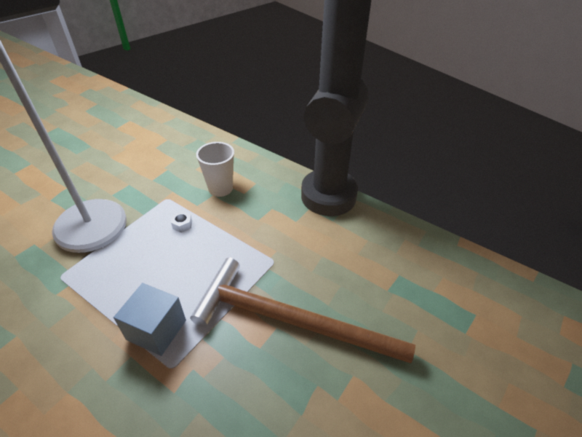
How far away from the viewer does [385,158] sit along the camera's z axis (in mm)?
2393

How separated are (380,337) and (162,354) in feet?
0.97

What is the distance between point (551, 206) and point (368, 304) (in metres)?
1.94

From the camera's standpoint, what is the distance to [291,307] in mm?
584

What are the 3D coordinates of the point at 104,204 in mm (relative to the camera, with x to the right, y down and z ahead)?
(-334, -25, 740)

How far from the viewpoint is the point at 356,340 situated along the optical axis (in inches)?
21.85

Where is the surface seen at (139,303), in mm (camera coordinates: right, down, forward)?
(-201, 112, 547)

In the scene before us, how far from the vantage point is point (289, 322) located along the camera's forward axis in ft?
1.90

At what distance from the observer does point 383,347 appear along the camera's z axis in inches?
21.50

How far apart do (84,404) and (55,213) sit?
377 mm

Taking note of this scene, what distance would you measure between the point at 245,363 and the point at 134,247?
0.28 m

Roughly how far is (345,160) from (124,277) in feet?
1.32

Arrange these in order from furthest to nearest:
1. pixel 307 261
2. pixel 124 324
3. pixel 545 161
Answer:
1. pixel 545 161
2. pixel 307 261
3. pixel 124 324

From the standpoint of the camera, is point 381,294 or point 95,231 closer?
point 381,294

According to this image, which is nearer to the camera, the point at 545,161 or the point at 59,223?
the point at 59,223

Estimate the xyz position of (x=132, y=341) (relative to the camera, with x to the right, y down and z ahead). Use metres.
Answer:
(-0.218, 0.168, 0.566)

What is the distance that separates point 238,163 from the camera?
0.86 meters

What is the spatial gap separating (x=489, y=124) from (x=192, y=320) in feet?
8.55

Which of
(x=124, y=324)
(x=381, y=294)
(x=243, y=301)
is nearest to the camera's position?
(x=124, y=324)

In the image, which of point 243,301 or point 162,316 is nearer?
point 162,316

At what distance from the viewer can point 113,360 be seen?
55.7cm

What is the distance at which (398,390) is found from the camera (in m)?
0.53

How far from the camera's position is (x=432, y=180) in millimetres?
2254
